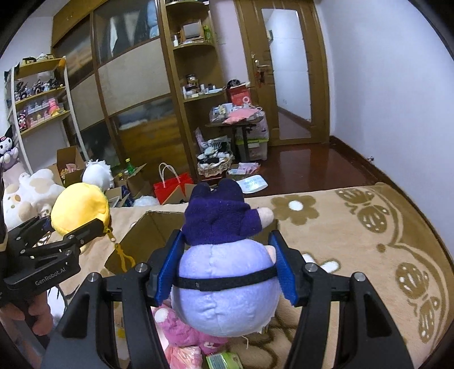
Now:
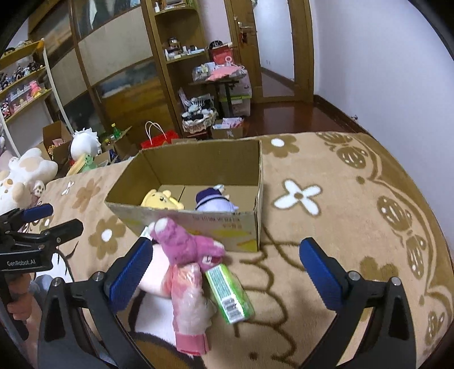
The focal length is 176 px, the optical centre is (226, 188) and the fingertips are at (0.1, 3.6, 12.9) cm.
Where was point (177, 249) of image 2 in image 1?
[177, 338]
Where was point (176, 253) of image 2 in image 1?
[176, 340]
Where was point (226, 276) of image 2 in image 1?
[227, 363]
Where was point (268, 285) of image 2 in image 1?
[270, 365]
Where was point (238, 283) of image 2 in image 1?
[240, 366]
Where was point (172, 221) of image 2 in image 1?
[173, 314]
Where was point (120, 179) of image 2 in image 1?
[126, 237]
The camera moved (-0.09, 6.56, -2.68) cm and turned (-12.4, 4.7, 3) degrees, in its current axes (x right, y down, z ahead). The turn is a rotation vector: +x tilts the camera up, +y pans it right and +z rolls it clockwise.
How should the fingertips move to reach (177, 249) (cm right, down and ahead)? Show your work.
Match in image 1: (177, 338)
Lens distortion: too large to triangulate
Estimated depth ≈ 19.2 cm
Right of the camera ≈ -5.8 cm
Down from the camera ≈ 7.2 cm
Offset = (right, down, depth) − fingertips = (-5.8, 7.2, 19.2) − (0.1, 3.6, 12.9) = (-5.9, 3.6, 6.3) cm
Between the fingers? no
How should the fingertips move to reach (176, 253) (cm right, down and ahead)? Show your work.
Match in image 1: (176, 340)
Lens distortion: too large to triangulate
Estimated depth ≈ 19.1 cm
Right of the camera ≈ -5.9 cm
Down from the camera ≈ 7.6 cm
Offset = (right, down, depth) − fingertips = (-5.9, 7.6, 19.1) − (0.1, 3.6, 12.9) = (-6.0, 4.0, 6.2) cm
Between the fingers? no
